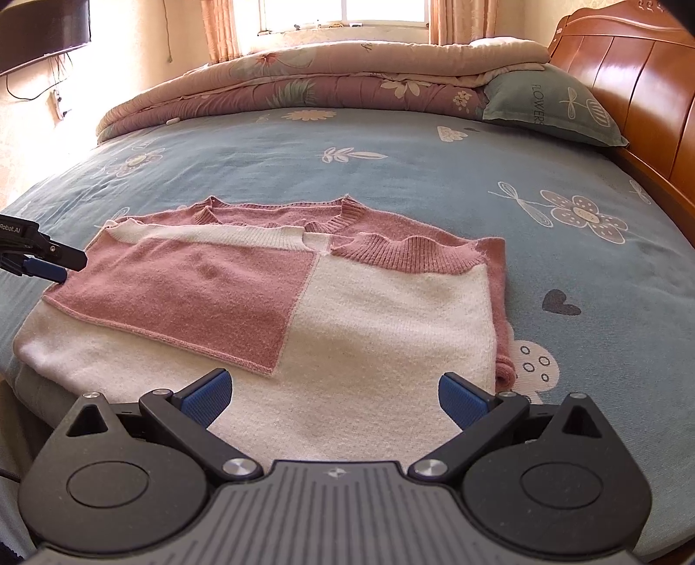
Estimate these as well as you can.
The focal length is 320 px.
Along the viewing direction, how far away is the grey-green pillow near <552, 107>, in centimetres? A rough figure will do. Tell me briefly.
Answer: The estimated depth of the grey-green pillow near <552, 107> from the camera is 59 cm.
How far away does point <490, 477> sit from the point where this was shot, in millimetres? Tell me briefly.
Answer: From where the picture was taken, point <490, 477> is about 49 mm away.
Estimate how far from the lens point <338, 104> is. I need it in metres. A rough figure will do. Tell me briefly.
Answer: The camera sees point <338, 104> at a depth of 0.86 m.
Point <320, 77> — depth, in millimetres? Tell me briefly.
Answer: Point <320, 77> appears at a camera distance of 841 mm.
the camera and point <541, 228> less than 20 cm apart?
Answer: no
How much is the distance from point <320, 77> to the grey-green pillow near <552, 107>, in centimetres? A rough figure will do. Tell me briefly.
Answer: The 3D distance between point <320, 77> and the grey-green pillow near <552, 107> comes to 69 cm.
